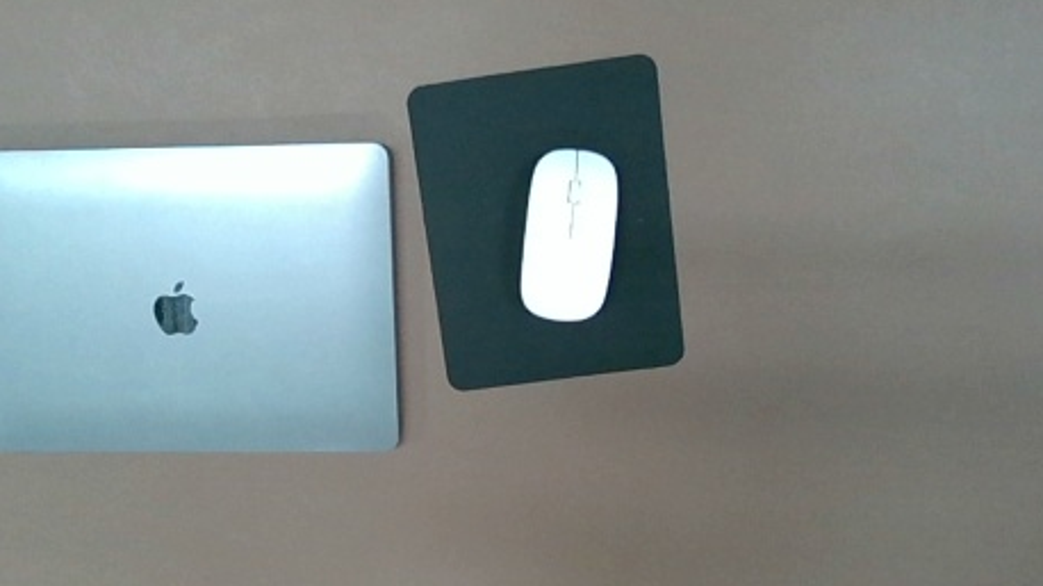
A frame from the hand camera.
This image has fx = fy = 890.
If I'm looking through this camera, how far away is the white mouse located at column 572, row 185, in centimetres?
56.2 centimetres
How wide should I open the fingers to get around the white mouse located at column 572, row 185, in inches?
2.2 inches
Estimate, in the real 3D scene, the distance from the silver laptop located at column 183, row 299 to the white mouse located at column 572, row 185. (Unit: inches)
10.8 inches
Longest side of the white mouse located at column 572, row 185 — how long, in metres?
0.111 metres
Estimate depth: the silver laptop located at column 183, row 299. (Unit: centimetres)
60.4 centimetres
